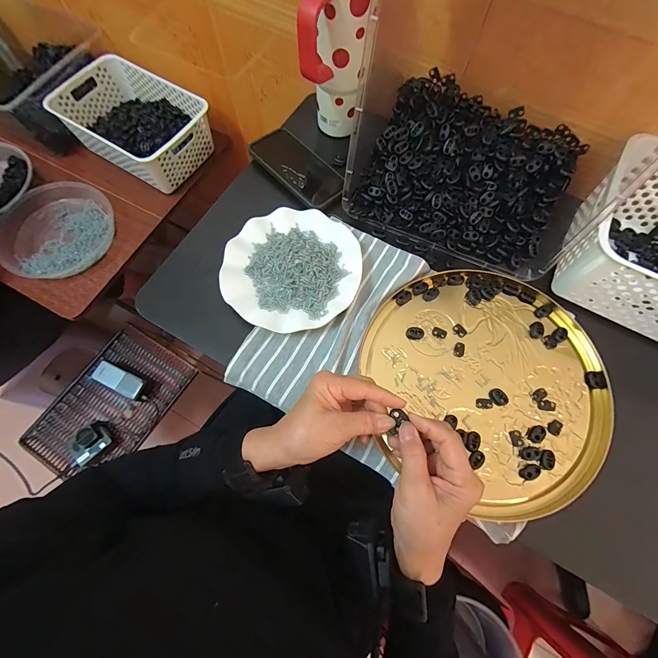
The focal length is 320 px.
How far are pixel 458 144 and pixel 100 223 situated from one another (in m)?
0.743

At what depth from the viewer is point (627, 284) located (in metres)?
0.366

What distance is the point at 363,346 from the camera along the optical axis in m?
0.414

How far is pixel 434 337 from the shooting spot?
42.0cm

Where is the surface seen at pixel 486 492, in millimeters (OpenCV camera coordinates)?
(177, 183, 359)

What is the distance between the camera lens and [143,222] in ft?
2.376

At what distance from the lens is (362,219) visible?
47.7 cm

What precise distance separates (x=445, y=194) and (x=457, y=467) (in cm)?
35.3

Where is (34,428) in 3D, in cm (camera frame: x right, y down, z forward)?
(-72.2, 24.3, 78.4)

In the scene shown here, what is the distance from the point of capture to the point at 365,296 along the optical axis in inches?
17.31

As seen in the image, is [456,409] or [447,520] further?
[456,409]

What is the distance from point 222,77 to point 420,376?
0.755m

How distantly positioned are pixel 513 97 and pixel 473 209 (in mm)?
147

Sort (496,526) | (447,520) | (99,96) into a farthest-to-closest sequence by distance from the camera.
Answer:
(99,96) → (496,526) → (447,520)

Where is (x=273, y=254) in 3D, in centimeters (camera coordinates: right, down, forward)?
(-7.8, -10.4, 44.7)

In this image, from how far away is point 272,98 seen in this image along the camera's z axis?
648 mm

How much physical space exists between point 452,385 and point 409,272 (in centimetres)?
15.9

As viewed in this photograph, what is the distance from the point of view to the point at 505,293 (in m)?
0.446

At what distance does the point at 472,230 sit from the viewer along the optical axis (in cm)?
45.1

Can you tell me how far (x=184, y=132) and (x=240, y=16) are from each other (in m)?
0.234

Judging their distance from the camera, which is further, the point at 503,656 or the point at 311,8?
the point at 503,656

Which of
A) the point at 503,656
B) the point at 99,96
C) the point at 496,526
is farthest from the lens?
the point at 99,96
